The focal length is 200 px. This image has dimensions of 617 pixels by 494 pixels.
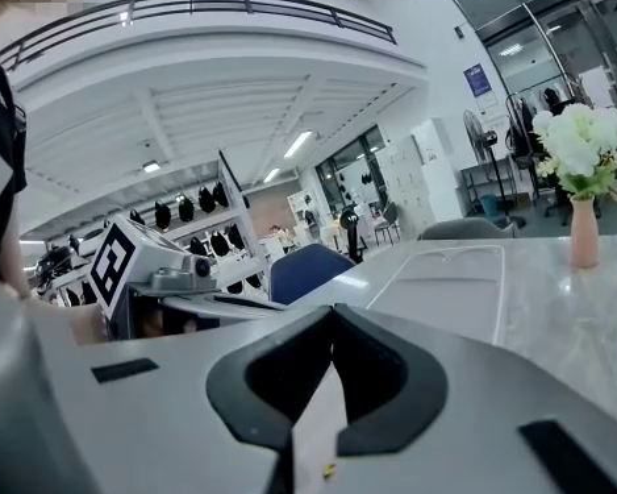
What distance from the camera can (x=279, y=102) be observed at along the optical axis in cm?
246.0

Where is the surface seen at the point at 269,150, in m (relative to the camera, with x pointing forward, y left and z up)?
(4.021, 0.922, 2.081)

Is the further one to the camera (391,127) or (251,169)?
(251,169)

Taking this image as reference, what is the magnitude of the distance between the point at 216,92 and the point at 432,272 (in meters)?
2.705

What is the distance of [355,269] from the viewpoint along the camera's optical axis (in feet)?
2.438

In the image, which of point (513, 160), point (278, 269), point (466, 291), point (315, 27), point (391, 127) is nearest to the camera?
point (466, 291)

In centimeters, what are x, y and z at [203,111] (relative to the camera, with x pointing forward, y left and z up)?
(206.1, 143.1, 166.4)

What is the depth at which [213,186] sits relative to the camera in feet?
6.215

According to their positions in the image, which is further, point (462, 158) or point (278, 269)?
point (462, 158)

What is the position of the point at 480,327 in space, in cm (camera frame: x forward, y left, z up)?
(18.0, -19.4, -10.5)

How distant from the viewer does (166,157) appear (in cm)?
250.1

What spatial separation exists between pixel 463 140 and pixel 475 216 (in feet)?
3.976

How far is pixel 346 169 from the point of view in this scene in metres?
4.577

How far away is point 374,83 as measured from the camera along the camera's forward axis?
2.490 meters

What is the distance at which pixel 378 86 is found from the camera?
8.525 ft

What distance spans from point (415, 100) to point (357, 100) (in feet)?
3.619

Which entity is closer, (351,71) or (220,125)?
(351,71)

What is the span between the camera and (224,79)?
163.7 cm

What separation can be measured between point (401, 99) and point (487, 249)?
12.453 ft

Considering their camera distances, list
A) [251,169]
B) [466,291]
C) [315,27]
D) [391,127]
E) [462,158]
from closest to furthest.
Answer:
[466,291], [315,27], [462,158], [391,127], [251,169]

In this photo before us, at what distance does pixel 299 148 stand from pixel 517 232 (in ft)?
14.208

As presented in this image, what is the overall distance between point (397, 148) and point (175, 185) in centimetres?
327.2

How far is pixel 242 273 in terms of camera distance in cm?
146.8
